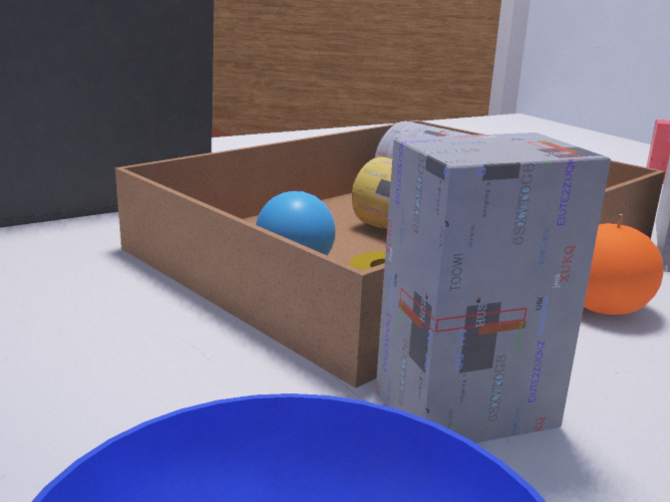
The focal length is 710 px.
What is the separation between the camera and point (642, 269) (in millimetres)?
509

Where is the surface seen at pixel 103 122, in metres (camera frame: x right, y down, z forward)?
(-0.226, -0.126, 0.681)

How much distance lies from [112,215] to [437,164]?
0.476m

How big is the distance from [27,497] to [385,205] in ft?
1.347

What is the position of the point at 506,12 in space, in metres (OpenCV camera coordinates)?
(0.399, -0.556, 1.660)

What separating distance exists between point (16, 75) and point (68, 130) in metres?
0.069

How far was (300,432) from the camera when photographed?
1.028 feet

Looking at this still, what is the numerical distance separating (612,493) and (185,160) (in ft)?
1.478

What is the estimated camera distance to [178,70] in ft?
2.297

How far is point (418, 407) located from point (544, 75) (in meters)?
1.079

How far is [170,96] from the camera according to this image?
0.707m

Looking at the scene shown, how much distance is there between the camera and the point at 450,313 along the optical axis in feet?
1.142

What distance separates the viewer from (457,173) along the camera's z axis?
1.054 feet

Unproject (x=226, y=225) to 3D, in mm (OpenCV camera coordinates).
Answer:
(-77, -18, 497)

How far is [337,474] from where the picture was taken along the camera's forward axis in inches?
12.18

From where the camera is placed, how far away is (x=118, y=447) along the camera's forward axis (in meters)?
0.278

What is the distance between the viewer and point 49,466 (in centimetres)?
35.0
